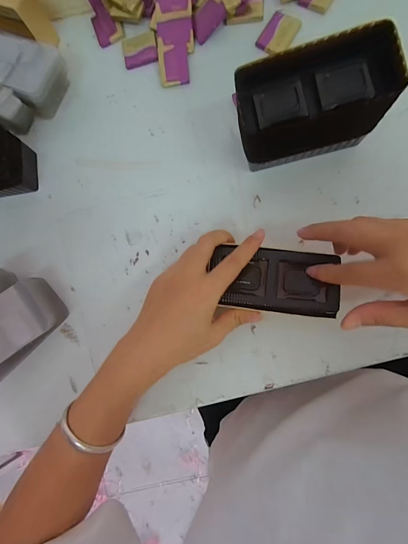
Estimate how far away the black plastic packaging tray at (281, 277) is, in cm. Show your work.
Opposite edges: (207, 271), (333, 284)
Actual span ≈ 11.1 cm
Span in pixels = sqrt((333 - 207)^2 + (284 - 271)^2) = 127 px
Focal length ≈ 280 px
Distance = focal length * actual span / span in pixels = 280 * 11.1 / 127 = 24.5 cm
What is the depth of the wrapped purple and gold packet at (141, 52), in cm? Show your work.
Opposite edges: (123, 54), (156, 46)
Actual span ≈ 3.8 cm
Span in pixels = sqrt((156 - 123)^2 + (54 - 46)^2) = 34 px
Distance = focal length * actual span / span in pixels = 280 * 3.8 / 34 = 31.3 cm
